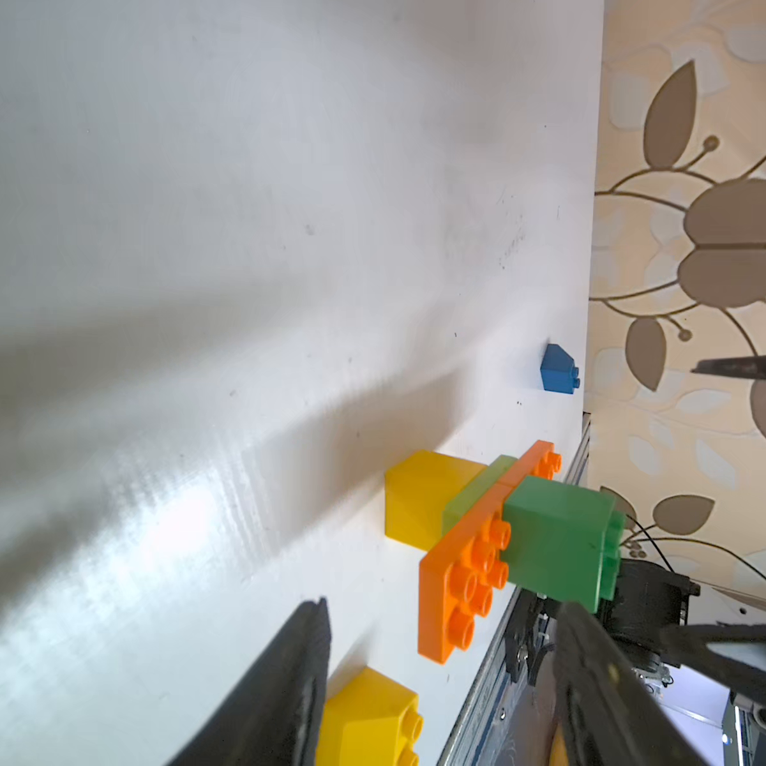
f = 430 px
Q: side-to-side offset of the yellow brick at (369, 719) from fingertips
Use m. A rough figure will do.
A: left by 0.03
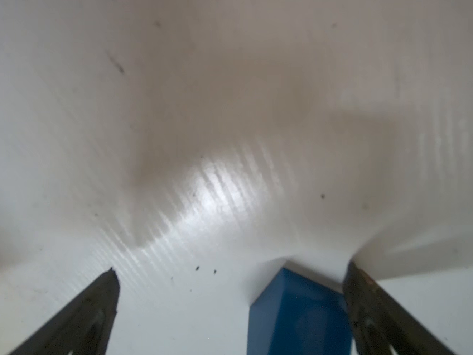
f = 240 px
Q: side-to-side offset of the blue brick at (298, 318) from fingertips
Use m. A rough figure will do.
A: right by 0.03
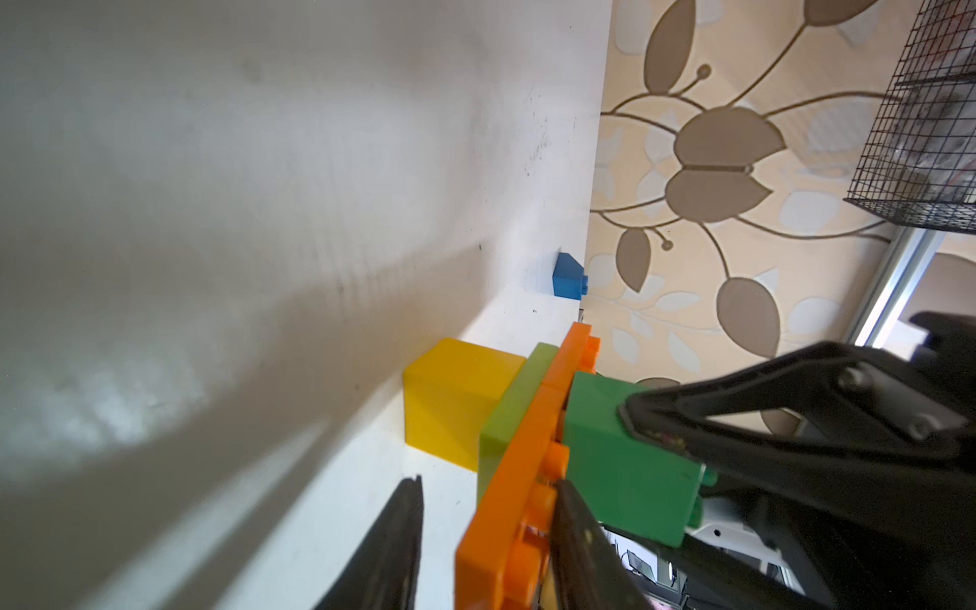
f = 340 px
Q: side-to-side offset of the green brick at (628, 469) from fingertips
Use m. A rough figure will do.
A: right by 0.04
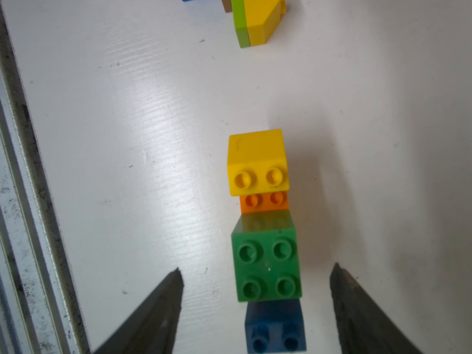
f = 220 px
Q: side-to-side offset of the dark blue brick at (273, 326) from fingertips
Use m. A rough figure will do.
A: right by 0.01
